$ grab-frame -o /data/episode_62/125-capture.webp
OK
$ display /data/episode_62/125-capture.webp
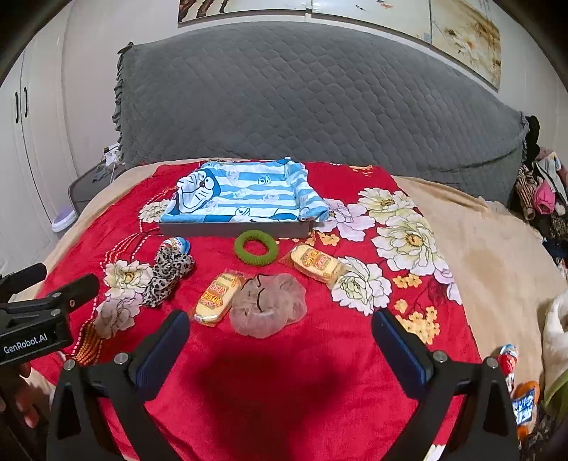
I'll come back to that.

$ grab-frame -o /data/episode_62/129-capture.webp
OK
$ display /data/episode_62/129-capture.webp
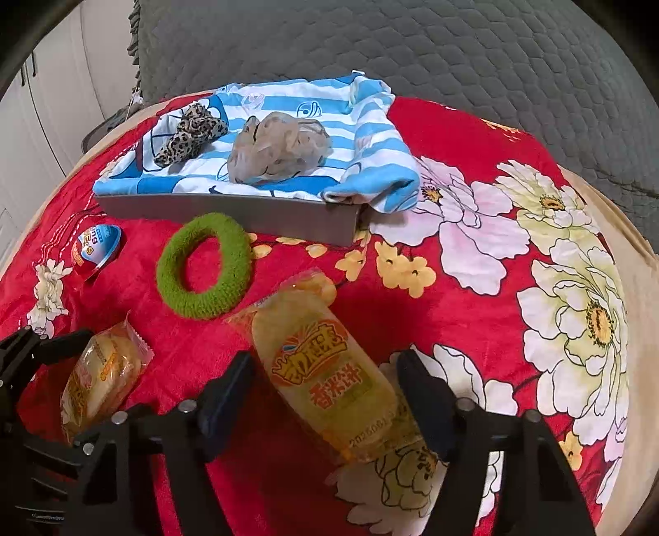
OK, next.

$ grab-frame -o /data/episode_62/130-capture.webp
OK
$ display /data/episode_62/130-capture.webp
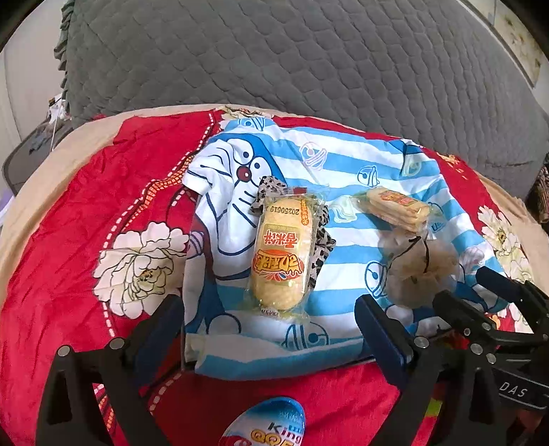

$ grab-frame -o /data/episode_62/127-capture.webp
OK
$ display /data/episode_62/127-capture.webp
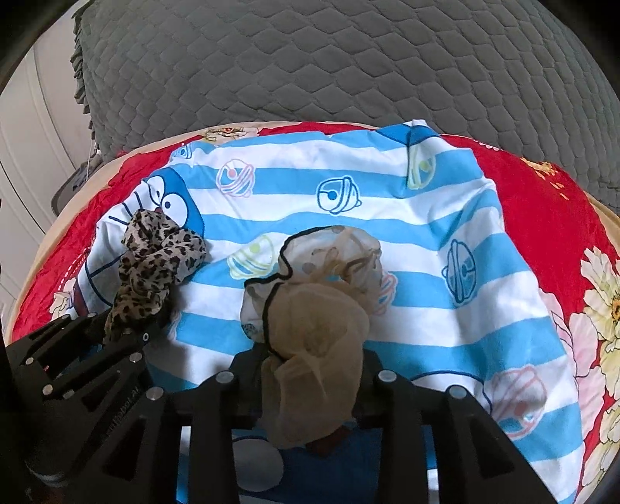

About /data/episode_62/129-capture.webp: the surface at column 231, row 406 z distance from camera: 85 millimetres
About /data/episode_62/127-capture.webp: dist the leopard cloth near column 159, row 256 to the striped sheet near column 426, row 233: 181 millimetres
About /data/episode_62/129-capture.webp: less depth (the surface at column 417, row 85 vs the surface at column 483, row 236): the surface at column 483, row 236
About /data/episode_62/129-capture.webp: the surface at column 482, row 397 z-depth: 110 millimetres
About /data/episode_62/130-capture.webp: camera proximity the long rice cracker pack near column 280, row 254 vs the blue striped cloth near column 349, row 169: the long rice cracker pack
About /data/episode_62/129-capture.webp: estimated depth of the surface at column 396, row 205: 132 millimetres
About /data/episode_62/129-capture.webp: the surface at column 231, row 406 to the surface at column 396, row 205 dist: 128 millimetres
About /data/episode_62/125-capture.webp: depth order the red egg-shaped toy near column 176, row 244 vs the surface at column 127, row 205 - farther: the surface at column 127, row 205
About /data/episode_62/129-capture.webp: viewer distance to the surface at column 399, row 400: 91 millimetres
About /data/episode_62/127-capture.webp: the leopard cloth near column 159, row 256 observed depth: 126 millimetres
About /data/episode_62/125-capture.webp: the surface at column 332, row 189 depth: 548 millimetres
